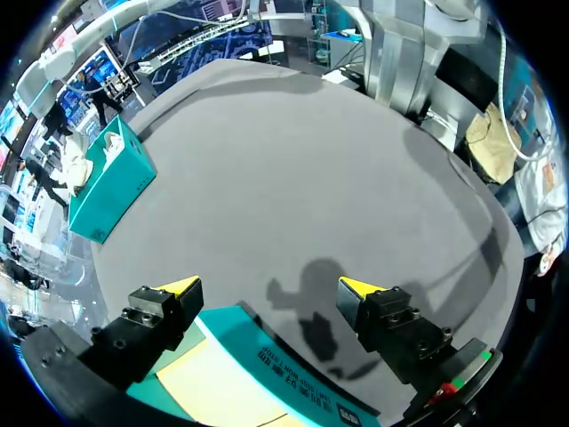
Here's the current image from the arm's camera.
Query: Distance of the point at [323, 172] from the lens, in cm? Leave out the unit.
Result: 36.1
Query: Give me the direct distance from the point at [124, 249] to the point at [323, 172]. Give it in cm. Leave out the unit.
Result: 52.3
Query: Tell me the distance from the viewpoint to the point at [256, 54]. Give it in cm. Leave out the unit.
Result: 217.9
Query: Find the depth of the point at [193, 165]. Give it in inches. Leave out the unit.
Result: 16.8
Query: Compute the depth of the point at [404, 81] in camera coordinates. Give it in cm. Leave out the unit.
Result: 48.9
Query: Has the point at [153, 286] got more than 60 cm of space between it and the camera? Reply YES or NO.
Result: NO
